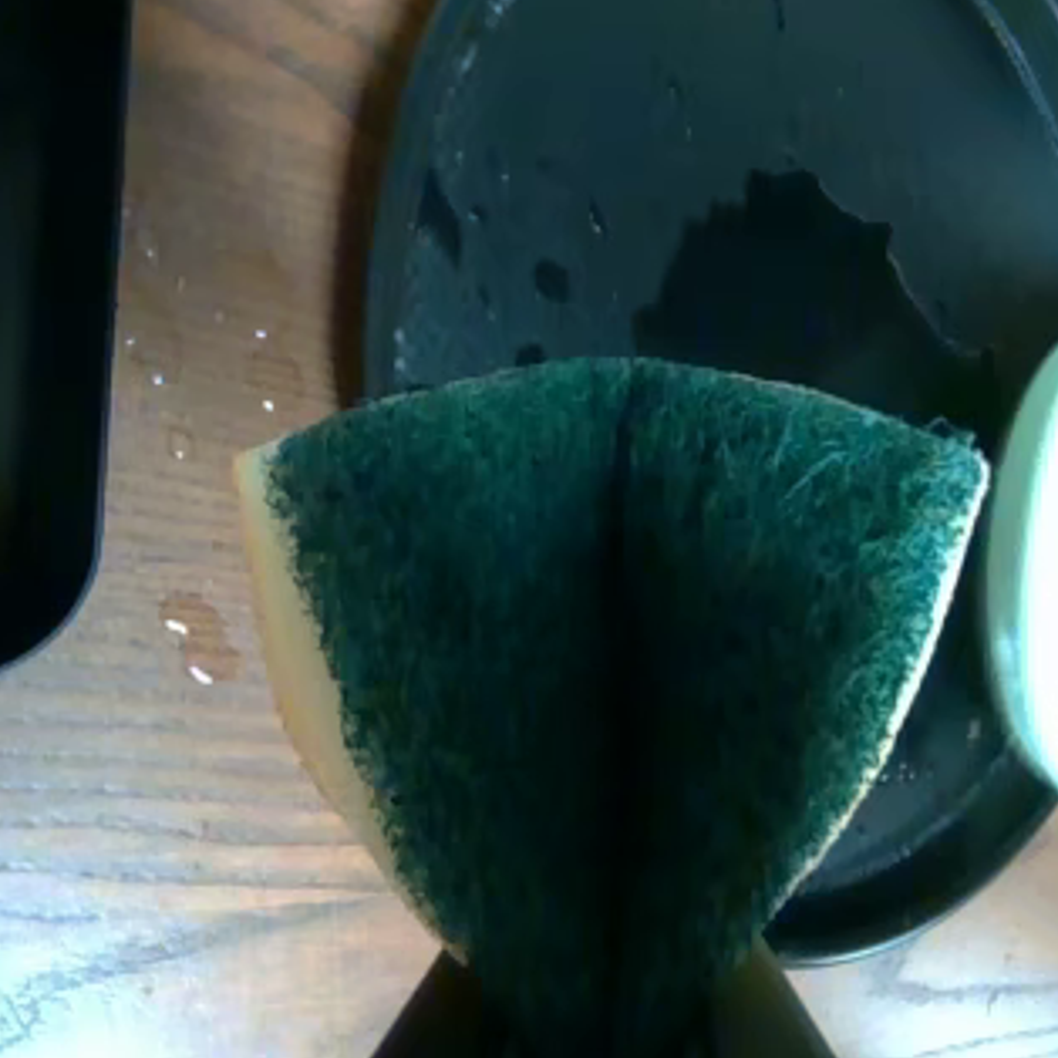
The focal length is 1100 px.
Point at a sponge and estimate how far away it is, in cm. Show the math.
Location: (608, 561)
Edges: (357, 835), (863, 411)
Span in the image = √((863 − 357)² + (835 − 411)²) = 660 px
Real span ≈ 4.8 cm
Distance = focal length × real span / span in the image = 1100 × 4.8 / 660 = 8.0 cm
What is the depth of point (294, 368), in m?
0.259
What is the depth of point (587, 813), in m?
0.075
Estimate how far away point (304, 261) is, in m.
0.259
